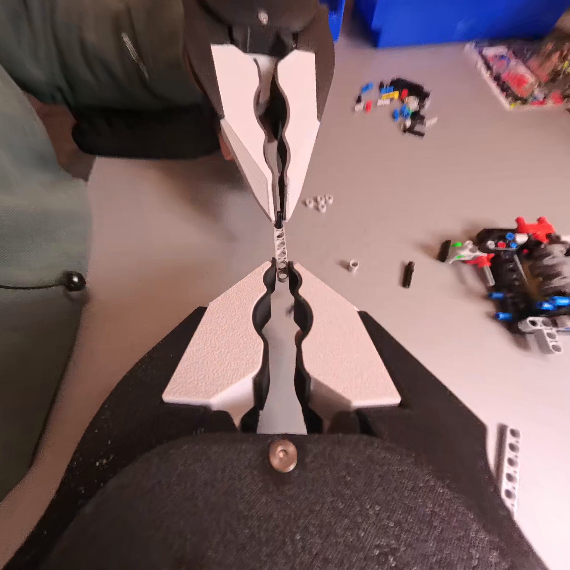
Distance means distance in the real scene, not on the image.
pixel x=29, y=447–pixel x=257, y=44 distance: 281 mm
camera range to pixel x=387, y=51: 371 mm
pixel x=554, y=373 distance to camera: 162 mm
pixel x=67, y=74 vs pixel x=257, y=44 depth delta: 95 mm
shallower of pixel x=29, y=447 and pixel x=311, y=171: pixel x=29, y=447
